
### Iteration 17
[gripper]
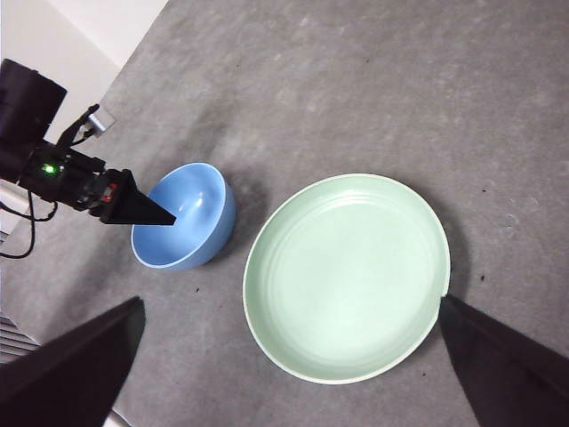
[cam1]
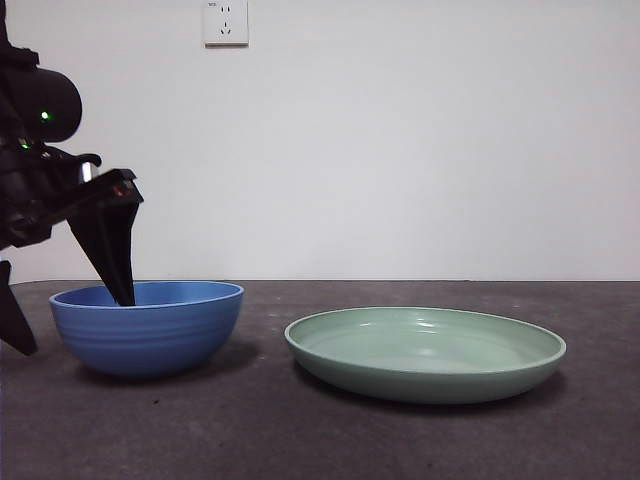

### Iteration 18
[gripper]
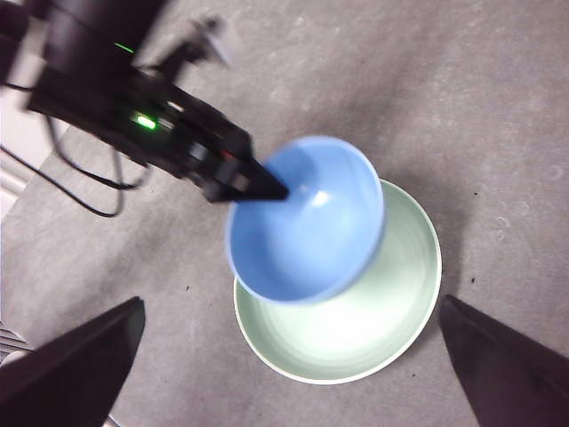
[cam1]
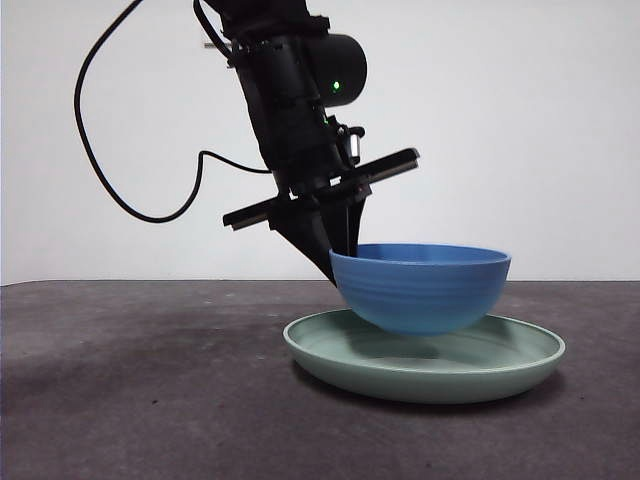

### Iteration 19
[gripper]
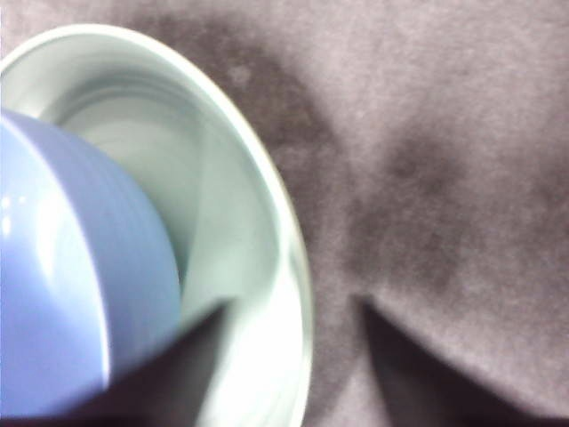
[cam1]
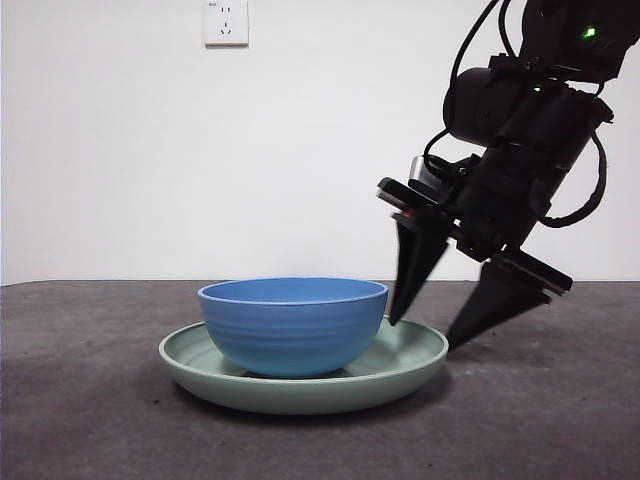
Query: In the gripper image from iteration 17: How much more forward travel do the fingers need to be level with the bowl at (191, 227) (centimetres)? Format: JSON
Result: {"result_cm": 36.5}
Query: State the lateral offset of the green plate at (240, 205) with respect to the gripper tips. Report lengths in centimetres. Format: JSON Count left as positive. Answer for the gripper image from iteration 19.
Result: {"left_cm": 2.0}
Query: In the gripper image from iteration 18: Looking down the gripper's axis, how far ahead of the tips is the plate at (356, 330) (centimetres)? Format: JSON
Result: {"result_cm": 18.5}
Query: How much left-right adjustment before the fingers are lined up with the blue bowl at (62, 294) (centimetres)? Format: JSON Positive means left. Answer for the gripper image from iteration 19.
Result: {"left_cm": 10.1}
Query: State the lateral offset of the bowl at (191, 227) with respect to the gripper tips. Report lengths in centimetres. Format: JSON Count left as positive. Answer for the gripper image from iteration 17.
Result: {"left_cm": 12.8}
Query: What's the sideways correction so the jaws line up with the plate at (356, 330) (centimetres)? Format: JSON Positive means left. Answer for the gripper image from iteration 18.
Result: {"left_cm": -5.6}
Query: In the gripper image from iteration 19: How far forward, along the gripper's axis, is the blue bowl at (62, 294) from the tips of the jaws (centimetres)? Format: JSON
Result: {"result_cm": 4.8}
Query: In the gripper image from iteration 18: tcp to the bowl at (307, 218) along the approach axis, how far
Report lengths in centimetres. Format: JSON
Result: {"result_cm": 22.7}
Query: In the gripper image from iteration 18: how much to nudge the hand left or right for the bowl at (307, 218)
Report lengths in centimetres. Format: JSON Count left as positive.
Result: {"left_cm": -1.3}
